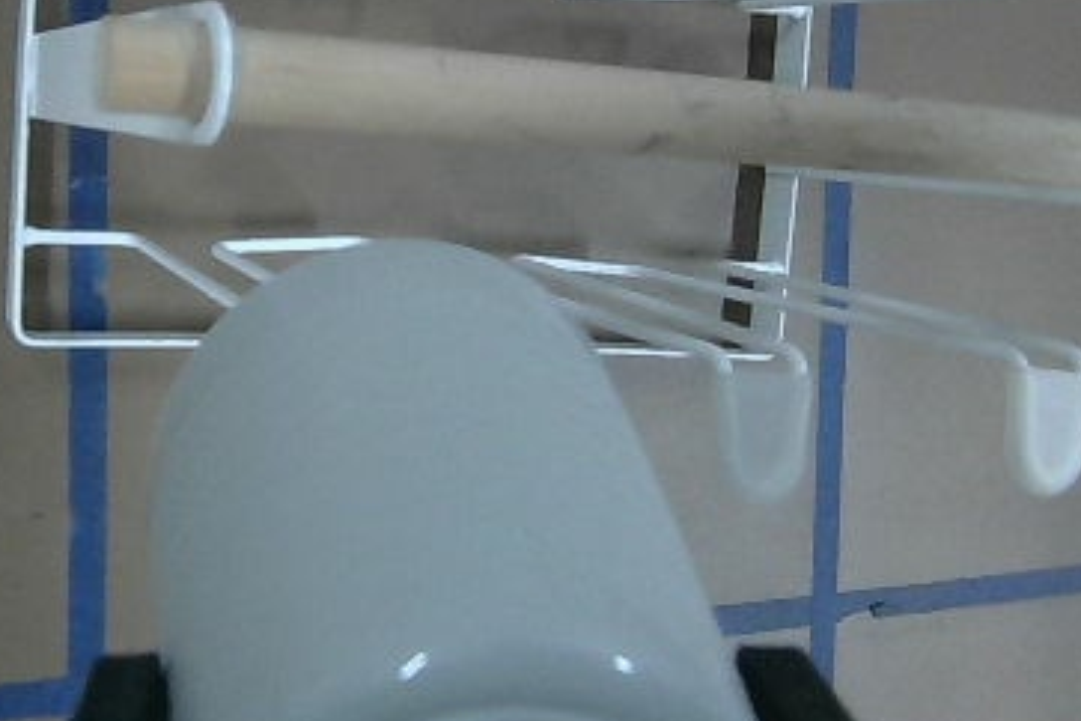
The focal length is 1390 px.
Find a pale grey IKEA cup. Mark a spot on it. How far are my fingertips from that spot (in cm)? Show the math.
Where the fingertips would meet: at (444, 716), depth ≈ 16.0 cm
Pale grey IKEA cup: at (460, 710), depth ≈ 11.6 cm
Ahead = object depth − fingertip depth = 11.6 − 16.0 = -4.4 cm
Right of the fingertips ≈ -0.2 cm
Down from the fingertips ≈ -1.6 cm
Total distance = √(ahead² + right² + down²) = √((-4.4)² + (-0.2)² + (-1.6)²) = 4.7 cm
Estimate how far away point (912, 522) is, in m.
0.456
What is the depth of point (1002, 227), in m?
0.460
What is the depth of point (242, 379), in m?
0.164
